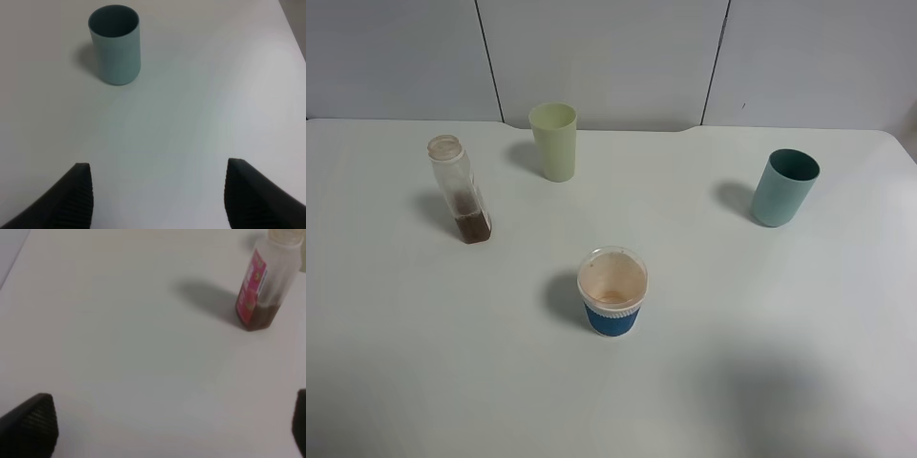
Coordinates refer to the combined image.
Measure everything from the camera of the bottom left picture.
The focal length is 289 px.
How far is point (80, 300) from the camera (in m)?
0.440
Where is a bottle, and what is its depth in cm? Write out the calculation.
Position in the image: (260, 291)
Opposite edges: (246, 270), (290, 285)
Size in pixels = √((290 - 246)² + (285 - 270)²) = 46 px
True size ≈ 5.6 cm
Depth = focal length × true size / size in pixels = 289 × 5.6 / 46 = 35.2 cm
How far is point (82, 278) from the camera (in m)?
0.472
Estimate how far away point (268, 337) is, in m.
0.401
